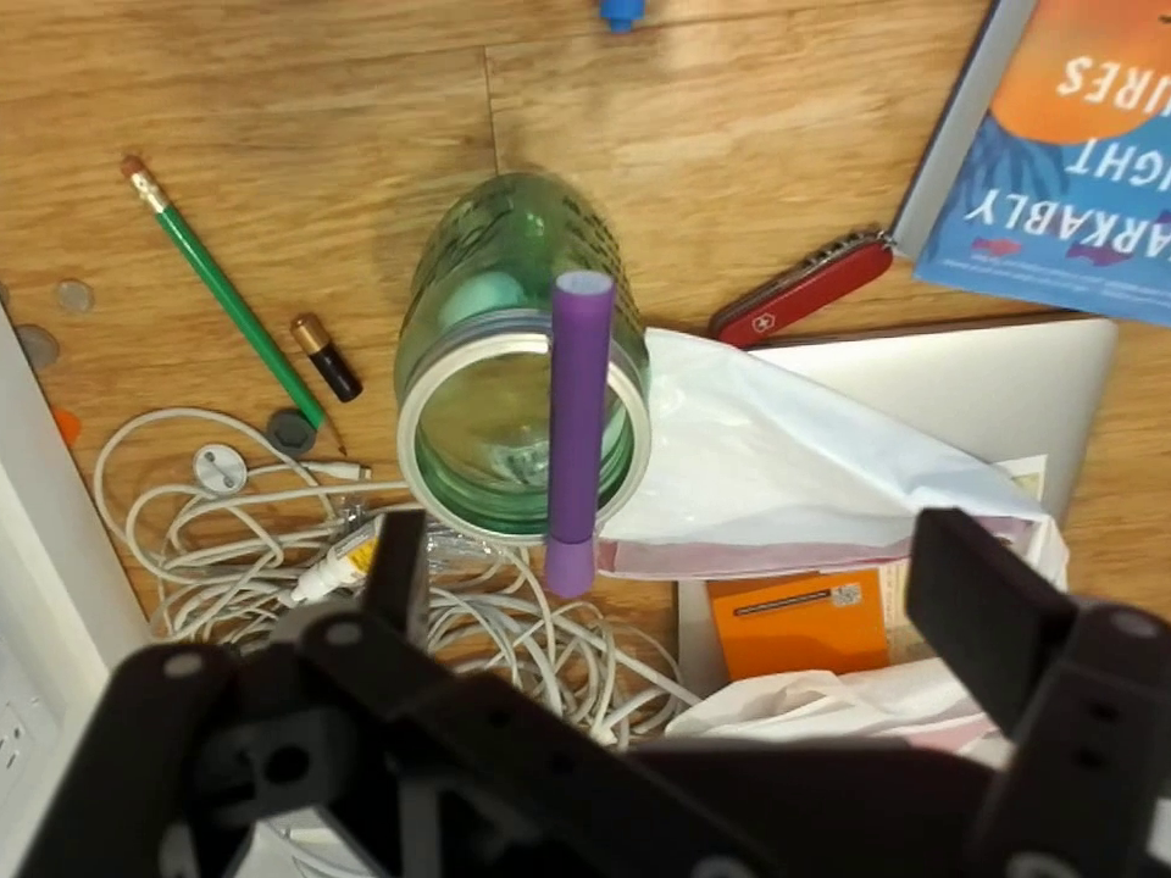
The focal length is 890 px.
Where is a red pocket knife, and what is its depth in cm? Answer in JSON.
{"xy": [854, 257], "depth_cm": 41.9}
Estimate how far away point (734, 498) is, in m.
0.480
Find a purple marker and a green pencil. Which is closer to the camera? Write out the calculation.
Purple marker: pixel (583, 288), depth ≈ 24.6 cm
Green pencil: pixel (133, 168), depth ≈ 41.3 cm
Compare the depths: 24.6 < 41.3
Answer: purple marker
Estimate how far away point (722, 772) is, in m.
0.092
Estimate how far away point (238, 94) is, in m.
0.399
